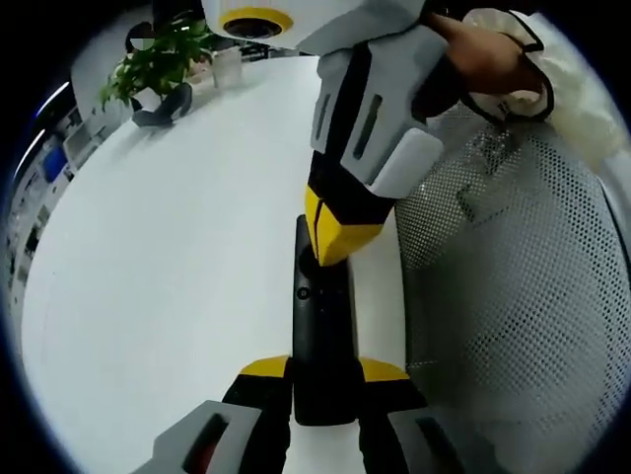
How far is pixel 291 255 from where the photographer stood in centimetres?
16.3

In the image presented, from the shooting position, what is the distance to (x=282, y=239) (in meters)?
0.170

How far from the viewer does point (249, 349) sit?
12.6cm

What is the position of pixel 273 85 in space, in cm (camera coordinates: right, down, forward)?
(-14.4, -46.1, 42.3)

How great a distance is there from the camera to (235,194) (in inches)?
7.70

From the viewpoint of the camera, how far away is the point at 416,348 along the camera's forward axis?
0.130 meters

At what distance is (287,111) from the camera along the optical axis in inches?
12.28

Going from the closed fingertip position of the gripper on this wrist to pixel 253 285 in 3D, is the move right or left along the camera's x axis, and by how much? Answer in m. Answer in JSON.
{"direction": "left", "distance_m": 0.052}

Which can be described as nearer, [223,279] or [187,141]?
[223,279]

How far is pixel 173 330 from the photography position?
0.125 meters

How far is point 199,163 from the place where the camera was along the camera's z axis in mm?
227

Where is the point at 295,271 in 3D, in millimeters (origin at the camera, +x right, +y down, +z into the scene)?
(-19, 11, 127)

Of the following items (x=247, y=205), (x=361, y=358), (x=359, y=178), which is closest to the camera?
(x=359, y=178)

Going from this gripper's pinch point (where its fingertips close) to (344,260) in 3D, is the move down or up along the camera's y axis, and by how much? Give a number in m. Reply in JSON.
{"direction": "up", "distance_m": 0.046}

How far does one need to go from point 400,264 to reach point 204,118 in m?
0.454

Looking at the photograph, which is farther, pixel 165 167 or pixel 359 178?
pixel 165 167

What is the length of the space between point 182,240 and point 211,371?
12.2cm

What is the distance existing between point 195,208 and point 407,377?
0.750 feet

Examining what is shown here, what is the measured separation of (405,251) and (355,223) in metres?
0.098

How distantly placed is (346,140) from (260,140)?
0.709ft

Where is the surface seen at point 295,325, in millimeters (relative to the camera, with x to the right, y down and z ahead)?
(-18, 42, 115)

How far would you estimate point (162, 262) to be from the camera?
0.152 metres

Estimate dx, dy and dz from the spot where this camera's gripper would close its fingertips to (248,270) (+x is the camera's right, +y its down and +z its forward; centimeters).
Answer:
(-5.8, -3.7, 3.0)

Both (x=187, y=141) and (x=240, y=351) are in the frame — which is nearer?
(x=240, y=351)

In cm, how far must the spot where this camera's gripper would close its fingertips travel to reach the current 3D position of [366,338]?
3.3

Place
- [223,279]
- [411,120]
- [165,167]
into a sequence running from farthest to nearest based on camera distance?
1. [165,167]
2. [223,279]
3. [411,120]

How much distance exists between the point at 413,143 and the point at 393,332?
124 mm
